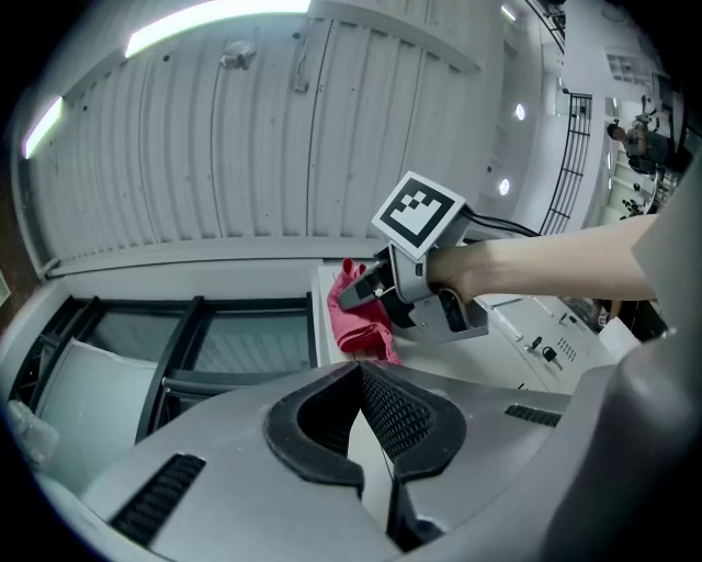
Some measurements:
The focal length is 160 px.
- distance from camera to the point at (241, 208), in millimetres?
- 1090 mm
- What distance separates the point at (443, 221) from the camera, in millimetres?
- 121 mm
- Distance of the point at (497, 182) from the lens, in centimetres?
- 350.3 cm
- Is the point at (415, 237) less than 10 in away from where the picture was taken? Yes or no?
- yes
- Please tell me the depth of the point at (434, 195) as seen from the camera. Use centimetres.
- 12.6 cm
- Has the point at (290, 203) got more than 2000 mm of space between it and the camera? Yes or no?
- no
